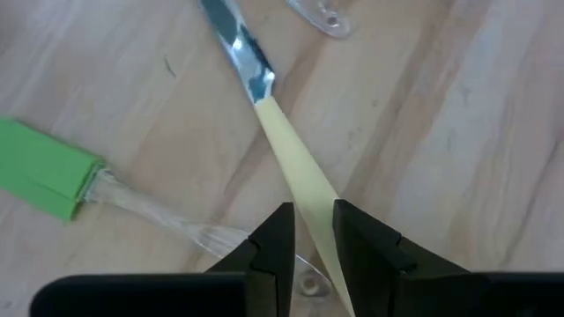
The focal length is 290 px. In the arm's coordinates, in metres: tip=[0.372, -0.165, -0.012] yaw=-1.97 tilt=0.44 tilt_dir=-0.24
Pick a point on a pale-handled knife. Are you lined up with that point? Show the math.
Pale-handled knife: at (295, 167)
Where the gripper would land: (310, 211)
Error right in the image ≈ -0.004 m
Error up in the image ≈ 0.016 m
Image right, in the arm's axes = (cos(yaw), sin(yaw)) = (cos(-1.97), sin(-1.97)) = (-0.389, -0.921)
Image up, in the arm's axes = (-sin(yaw), cos(yaw)) = (0.921, -0.389)
Move = error right * image right + error up * image up = -0.004 * (-0.389, -0.921) + 0.016 * (0.921, -0.389) = (0.016, -0.003) m
Goal = tip + move = (0.372, -0.165) + (0.016, -0.003) = (0.388, -0.168) m
Distance to move = sqrt(0.016^2 + (-0.003)^2) = 0.016 m
Lined up (within 0.02 m)? 0.016 < 0.02, so yes
